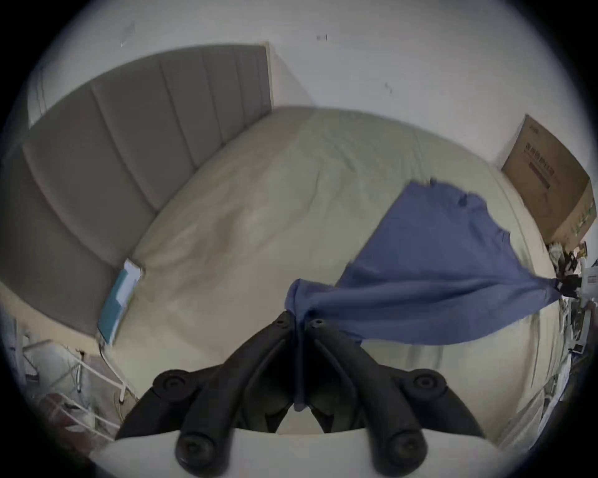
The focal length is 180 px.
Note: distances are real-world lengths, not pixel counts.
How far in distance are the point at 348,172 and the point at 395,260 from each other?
22.4 centimetres

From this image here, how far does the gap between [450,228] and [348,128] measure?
0.477 meters

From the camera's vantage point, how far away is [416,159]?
0.425m

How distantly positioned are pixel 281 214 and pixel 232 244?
93 mm

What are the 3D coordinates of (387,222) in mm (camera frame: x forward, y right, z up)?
(278, 151, 29)

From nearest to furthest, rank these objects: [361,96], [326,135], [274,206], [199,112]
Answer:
1. [274,206]
2. [199,112]
3. [326,135]
4. [361,96]

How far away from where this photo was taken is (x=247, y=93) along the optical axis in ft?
1.661

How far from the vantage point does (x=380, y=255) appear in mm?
238

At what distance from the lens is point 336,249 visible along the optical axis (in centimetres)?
25.2

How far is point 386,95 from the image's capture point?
595mm

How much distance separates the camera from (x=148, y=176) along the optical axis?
0.270 m

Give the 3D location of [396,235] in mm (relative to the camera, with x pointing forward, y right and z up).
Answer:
(257, 156, 7)

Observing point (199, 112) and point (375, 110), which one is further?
point (375, 110)

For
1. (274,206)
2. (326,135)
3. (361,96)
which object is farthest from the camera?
(361,96)

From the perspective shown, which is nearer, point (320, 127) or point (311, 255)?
point (311, 255)

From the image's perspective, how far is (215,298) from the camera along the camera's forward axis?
21.0 cm

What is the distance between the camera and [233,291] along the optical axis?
21.7 centimetres

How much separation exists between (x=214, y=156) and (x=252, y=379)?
1.747ft

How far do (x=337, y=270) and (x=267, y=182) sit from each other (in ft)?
0.734

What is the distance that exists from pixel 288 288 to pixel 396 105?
3.144 ft

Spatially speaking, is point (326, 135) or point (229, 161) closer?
point (229, 161)

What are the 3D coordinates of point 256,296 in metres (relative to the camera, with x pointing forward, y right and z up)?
(0.214, -0.054, -0.072)

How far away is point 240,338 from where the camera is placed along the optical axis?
0.598 ft
